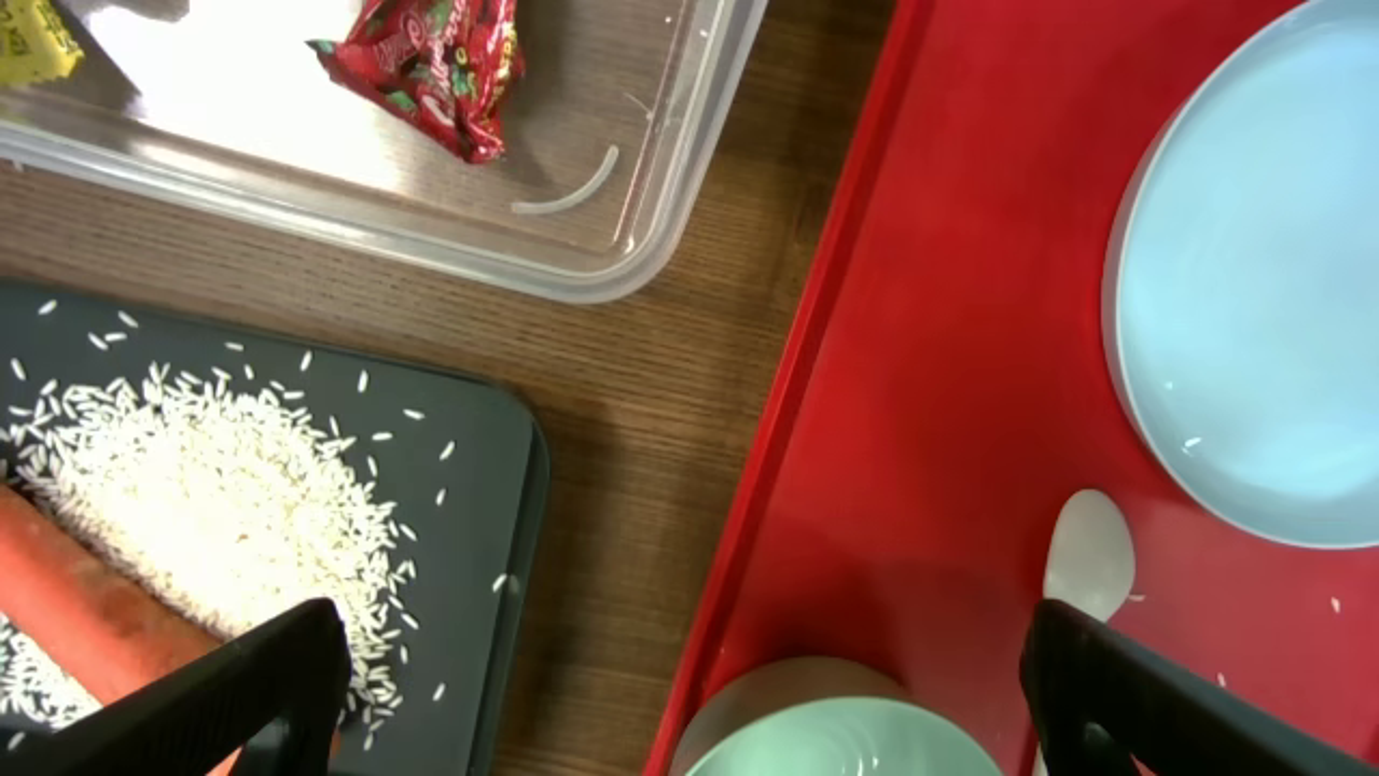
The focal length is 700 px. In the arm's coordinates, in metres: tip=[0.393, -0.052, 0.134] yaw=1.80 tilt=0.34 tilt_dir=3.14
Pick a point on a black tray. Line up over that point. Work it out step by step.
Black tray: at (477, 546)
Where the gripper would land: (653, 435)
Offset right in the image ≈ -0.059 m
Offset up in the image ≈ -0.038 m
Image right, in the arm's axes = (cos(yaw), sin(yaw)) = (cos(1.80), sin(1.80)) = (-0.227, 0.974)
Image up, in the arm's axes = (-sin(yaw), cos(yaw)) = (-0.974, -0.227)
Move = offset right × image right + offset up × image up = -0.059 × (-0.227, 0.974) + (-0.038) × (-0.974, -0.227) = (0.050, -0.049) m
New position = tip + move = (0.393, -0.052) + (0.050, -0.049) = (0.443, -0.101) m
Length of the move = √(0.050² + (-0.049)²) = 0.070 m
Lined up already (within 0.02 m)? 0.070 ≥ 0.02, so no
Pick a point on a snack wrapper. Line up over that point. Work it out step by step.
Snack wrapper: at (39, 52)
Where the gripper would land: (653, 435)
Offset right in the image ≈ -0.170 m
Offset up in the image ≈ 0.112 m
Image right, in the arm's axes = (cos(yaw), sin(yaw)) = (cos(1.80), sin(1.80)) = (-0.227, 0.974)
Image up, in the arm's axes = (-sin(yaw), cos(yaw)) = (-0.974, -0.227)
Move = offset right × image right + offset up × image up = -0.170 × (-0.227, 0.974) + 0.112 × (-0.974, -0.227) = (-0.070, -0.191) m
New position = tip + move = (0.393, -0.052) + (-0.070, -0.191) = (0.323, -0.243) m
Length of the move = √((-0.070)² + (-0.191)²) = 0.203 m
Lined up already (within 0.02 m)? 0.203 ≥ 0.02, so no
